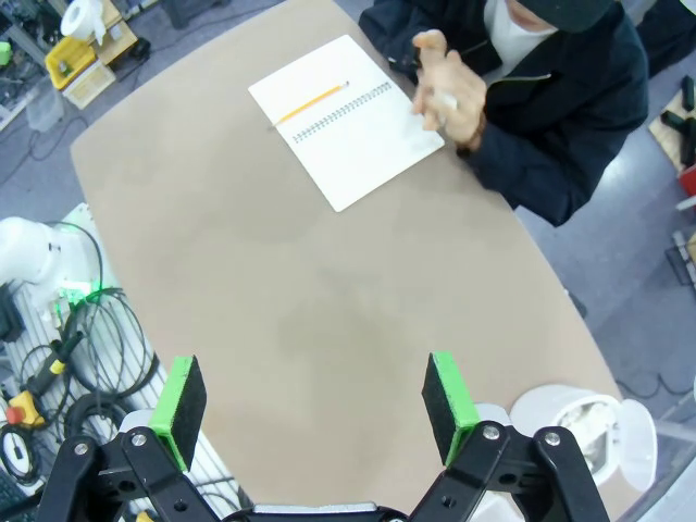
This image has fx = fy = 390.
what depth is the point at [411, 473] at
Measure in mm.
537 millimetres
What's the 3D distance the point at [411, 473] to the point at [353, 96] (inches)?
23.9 inches
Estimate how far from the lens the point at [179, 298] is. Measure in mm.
581 millimetres
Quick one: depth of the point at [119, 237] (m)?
0.597 metres
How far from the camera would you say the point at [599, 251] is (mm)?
1487 millimetres
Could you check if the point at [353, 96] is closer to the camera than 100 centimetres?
Yes
